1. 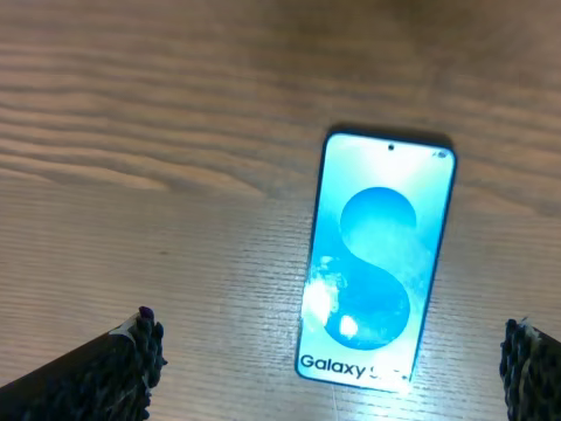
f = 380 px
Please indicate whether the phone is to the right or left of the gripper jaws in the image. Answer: right
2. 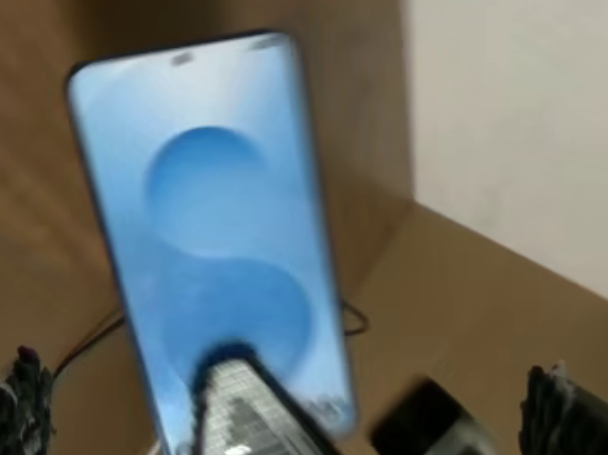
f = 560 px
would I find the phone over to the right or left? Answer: left
